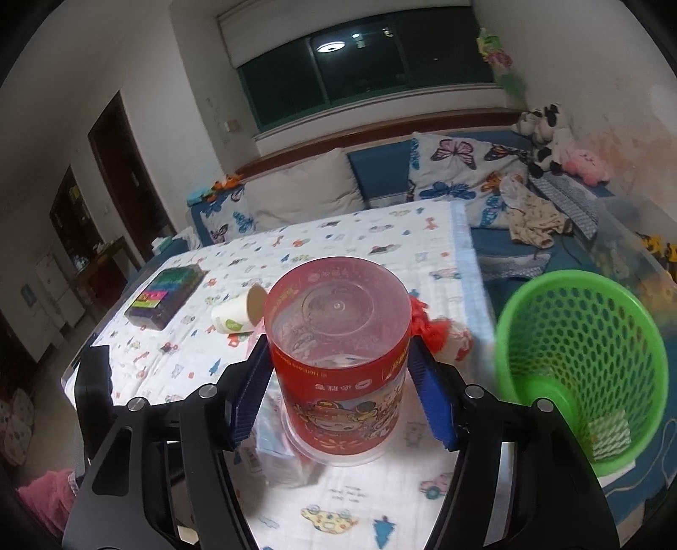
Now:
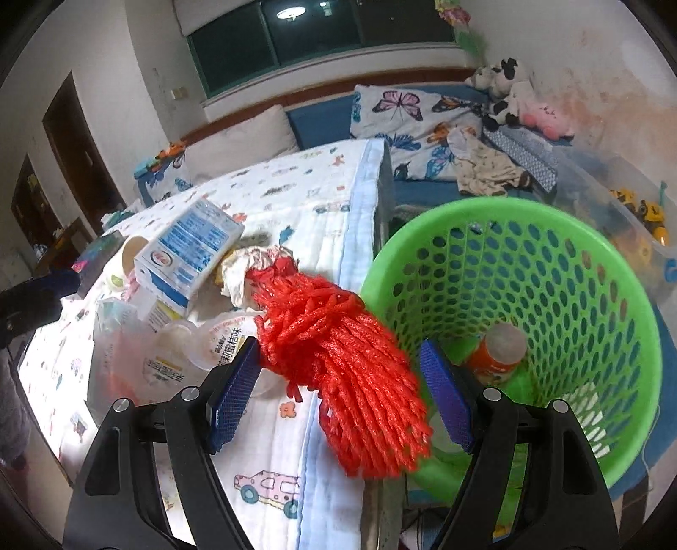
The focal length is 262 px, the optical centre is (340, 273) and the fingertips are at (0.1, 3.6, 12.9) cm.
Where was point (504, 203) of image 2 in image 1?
[570, 275]
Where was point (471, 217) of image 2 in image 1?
[549, 286]
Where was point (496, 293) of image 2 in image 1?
[557, 339]
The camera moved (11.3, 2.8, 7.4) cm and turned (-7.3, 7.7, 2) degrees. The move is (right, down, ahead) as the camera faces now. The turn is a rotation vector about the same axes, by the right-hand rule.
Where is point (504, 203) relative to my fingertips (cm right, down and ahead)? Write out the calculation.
Match in image 1: (570, 275)
Lens distortion: too large to triangulate
Depth ≈ 21.4 cm
Right of the camera ≈ 16.2 cm
Down from the camera ≈ -6.9 cm
Offset = (right, down, depth) - fingertips = (16.2, -6.9, 21.4) - (0.1, 3.6, 12.9) = (16.1, -10.5, 8.5) cm
Is that point where the fingertips would close? no
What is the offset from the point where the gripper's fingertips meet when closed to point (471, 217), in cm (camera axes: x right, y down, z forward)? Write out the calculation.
Match in image 1: (549, 286)
Lens distortion: too large to triangulate
Depth ≈ 22.5 cm
Right of the camera ≈ 12.7 cm
Down from the camera ≈ -5.3 cm
Offset = (right, down, depth) - fingertips = (12.7, -5.3, 22.5) - (0.1, 3.6, 12.9) = (12.6, -8.9, 9.6) cm
Is that point where the fingertips would close? no
